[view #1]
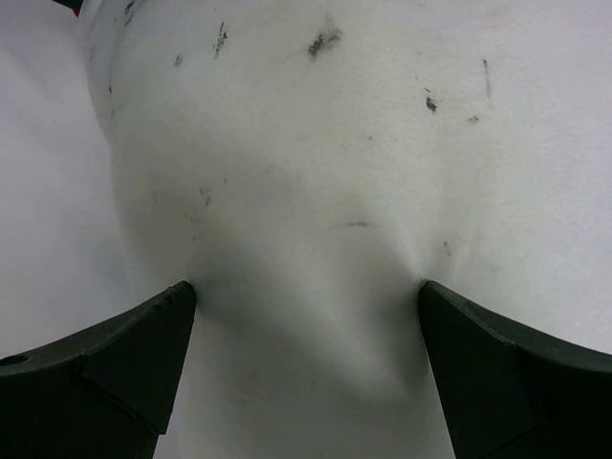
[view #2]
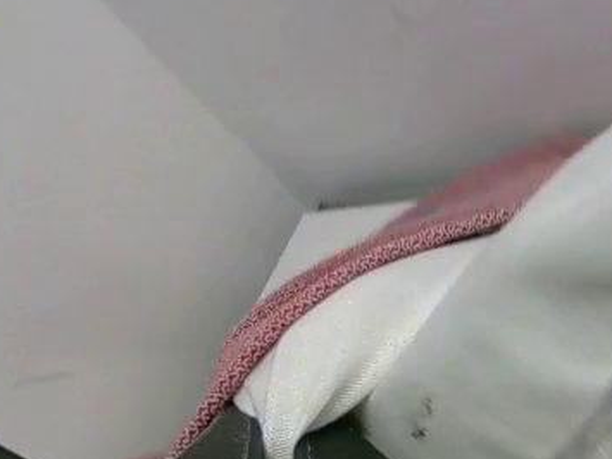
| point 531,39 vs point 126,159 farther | Point 126,159. |
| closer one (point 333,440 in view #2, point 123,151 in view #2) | Point 333,440 in view #2. |
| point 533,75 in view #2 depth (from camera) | 65.8 cm. |
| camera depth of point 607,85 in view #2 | 63.1 cm. |
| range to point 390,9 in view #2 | 66.8 cm. |
